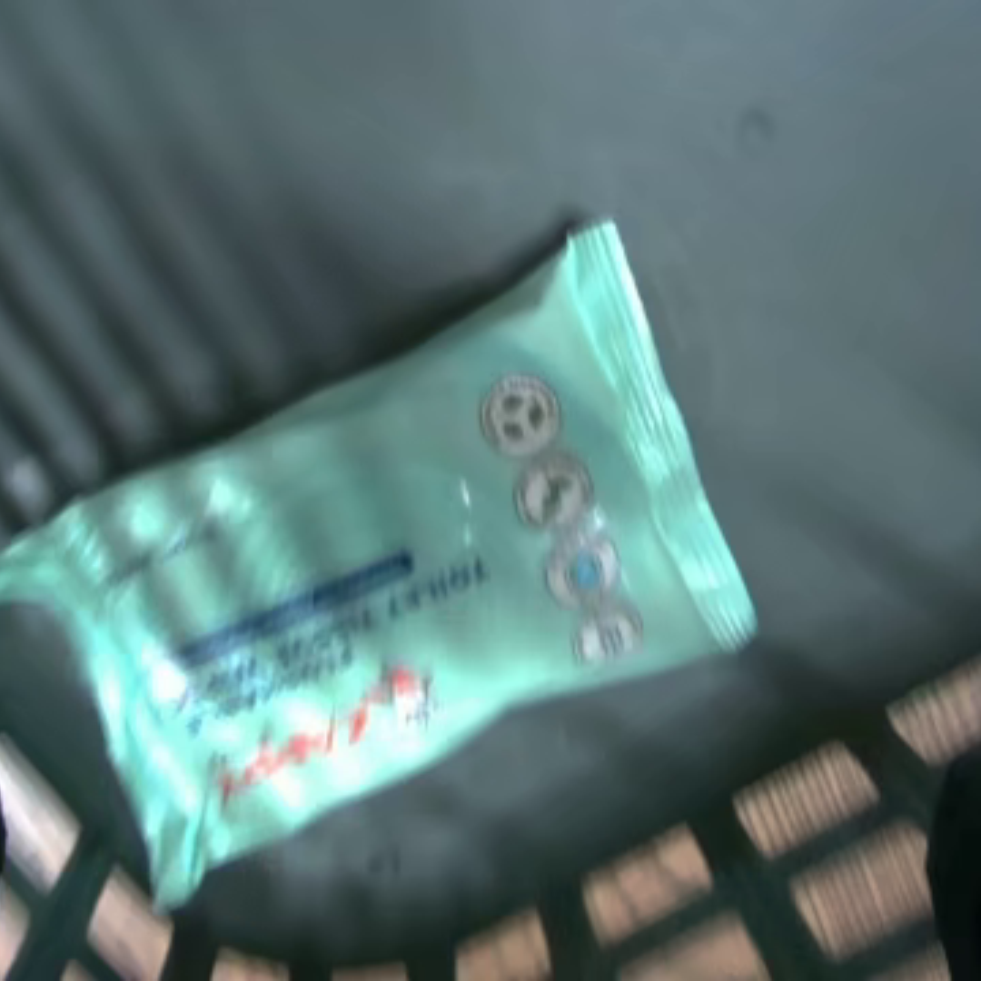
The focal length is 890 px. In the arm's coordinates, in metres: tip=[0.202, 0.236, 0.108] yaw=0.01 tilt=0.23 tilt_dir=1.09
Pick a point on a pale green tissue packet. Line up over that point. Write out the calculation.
Pale green tissue packet: at (437, 557)
Going straight down, the gripper lands at: (406, 585)
Offset right in the picture ≈ 0.006 m
Offset up in the picture ≈ 0.005 m
Picture right, in the arm's axes = (cos(yaw), sin(yaw)) = (cos(0.01), sin(0.01)) = (1.000, 0.010)
Picture up, in the arm's axes = (-sin(yaw), cos(yaw)) = (-0.010, 1.000)
Move = offset right × picture right + offset up × picture up = 0.006 × (1.000, 0.010) + 0.005 × (-0.010, 1.000) = (0.006, 0.005) m
Target = tip + move = (0.202, 0.236) + (0.006, 0.005) = (0.208, 0.241) m
Distance to move = √(0.006² + 0.005²) = 0.008 m
Lined up before moving (within 0.02 m)? 0.008 < 0.02, so yes
